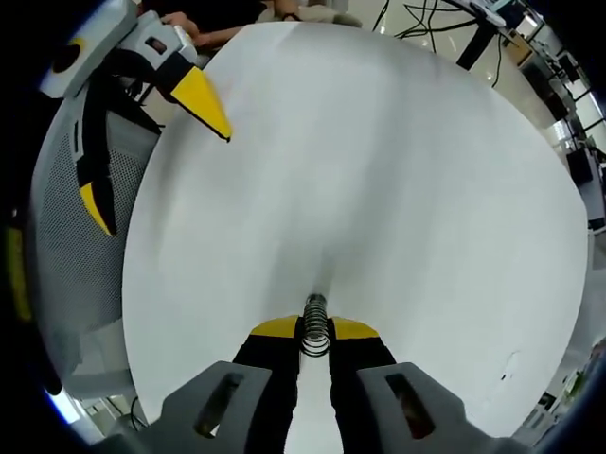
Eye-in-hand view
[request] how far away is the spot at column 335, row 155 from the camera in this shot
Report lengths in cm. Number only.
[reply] 17.2
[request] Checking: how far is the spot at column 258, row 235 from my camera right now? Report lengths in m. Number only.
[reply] 0.168
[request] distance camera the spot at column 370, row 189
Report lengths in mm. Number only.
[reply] 168
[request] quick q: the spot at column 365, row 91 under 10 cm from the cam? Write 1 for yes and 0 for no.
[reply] 0
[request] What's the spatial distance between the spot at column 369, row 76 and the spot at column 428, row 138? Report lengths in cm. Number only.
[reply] 10.4
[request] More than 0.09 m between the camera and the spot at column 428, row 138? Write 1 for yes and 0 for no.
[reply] 1
